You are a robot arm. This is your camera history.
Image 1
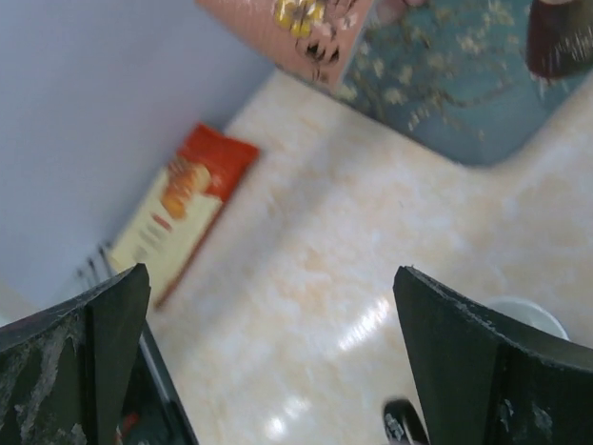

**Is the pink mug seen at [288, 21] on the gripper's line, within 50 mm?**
Yes.

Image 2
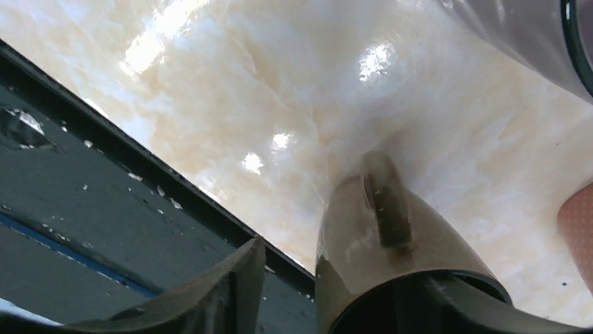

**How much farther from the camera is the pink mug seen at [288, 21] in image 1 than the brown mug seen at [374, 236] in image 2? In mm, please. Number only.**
101

